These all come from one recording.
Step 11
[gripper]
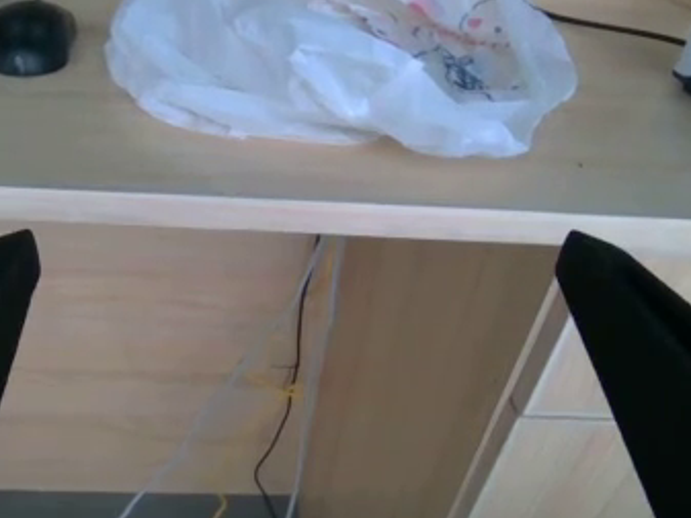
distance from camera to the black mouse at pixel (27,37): 15.5 inches
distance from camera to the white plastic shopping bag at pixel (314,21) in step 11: 12.1 inches
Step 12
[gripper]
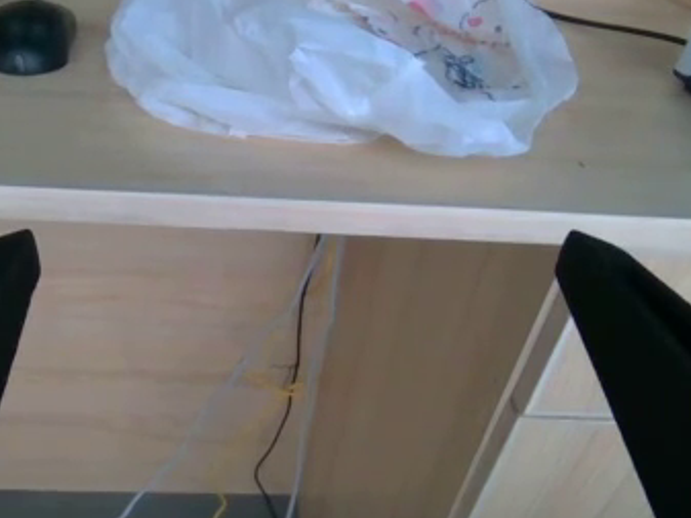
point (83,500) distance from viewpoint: 43.9 inches
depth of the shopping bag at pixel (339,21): 12.4 inches
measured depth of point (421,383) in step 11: 23.2 inches
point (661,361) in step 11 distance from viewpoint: 4.1 inches
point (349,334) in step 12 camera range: 32.6 inches
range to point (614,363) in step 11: 4.6 inches
